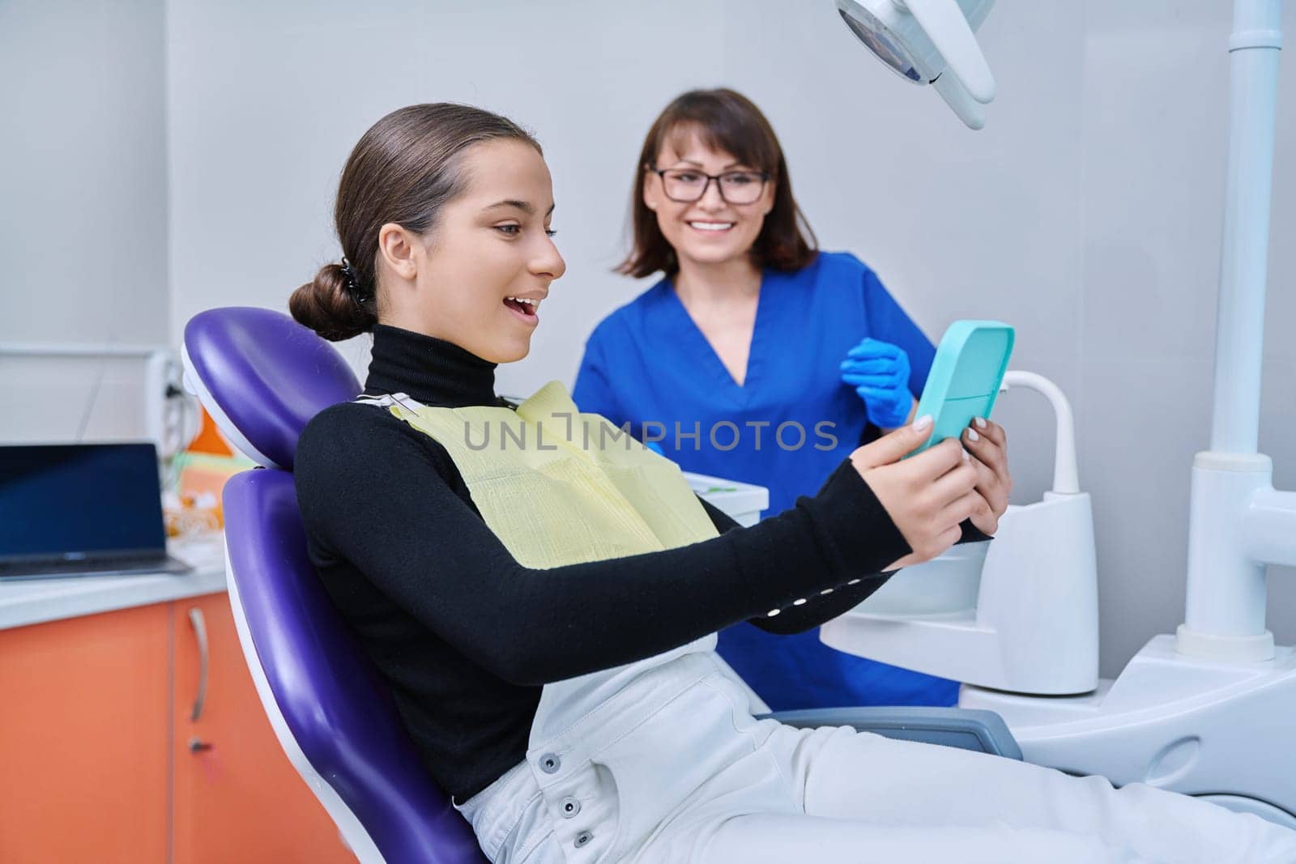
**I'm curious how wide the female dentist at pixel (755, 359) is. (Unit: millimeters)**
400

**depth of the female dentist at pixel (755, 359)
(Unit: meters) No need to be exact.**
1.95

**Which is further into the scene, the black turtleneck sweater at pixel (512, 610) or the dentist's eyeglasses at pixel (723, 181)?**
dentist's eyeglasses

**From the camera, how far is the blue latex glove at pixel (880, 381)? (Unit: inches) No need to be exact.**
72

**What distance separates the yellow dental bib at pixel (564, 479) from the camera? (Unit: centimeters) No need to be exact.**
142

